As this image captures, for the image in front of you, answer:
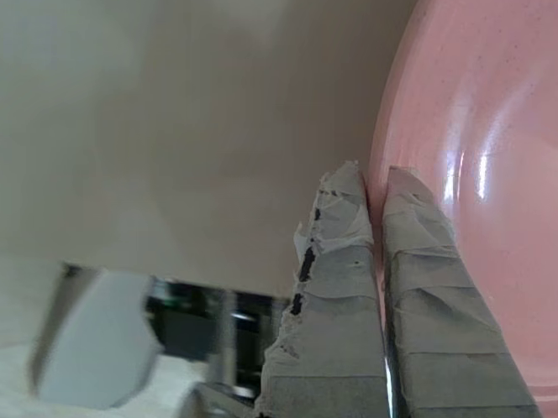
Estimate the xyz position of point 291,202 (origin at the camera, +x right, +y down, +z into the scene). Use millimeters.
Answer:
(4, -2, 172)

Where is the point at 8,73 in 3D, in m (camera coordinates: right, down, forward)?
(-0.067, -0.034, 0.142)

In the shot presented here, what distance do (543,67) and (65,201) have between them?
143 mm

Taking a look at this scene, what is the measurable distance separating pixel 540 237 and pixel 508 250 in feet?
0.041

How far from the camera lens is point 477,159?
160mm

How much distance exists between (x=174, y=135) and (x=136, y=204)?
0.075 ft

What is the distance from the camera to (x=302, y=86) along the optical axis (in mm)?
159

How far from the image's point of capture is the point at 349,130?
6.58 inches

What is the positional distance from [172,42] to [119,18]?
14 millimetres

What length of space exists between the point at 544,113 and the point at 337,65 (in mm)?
66

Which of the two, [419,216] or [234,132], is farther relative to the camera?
[234,132]

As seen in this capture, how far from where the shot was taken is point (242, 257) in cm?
17.5

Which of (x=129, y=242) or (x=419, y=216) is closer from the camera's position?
(x=419, y=216)

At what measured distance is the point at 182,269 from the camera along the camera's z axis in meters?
0.171

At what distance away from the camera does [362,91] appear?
164 millimetres

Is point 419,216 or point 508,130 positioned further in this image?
point 508,130

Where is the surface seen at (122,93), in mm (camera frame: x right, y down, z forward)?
(-41, -31, 150)

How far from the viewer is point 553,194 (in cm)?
17.1

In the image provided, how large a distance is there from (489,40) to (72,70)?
0.111 meters

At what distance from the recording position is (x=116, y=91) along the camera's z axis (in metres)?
0.149

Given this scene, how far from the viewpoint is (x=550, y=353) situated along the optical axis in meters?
0.186
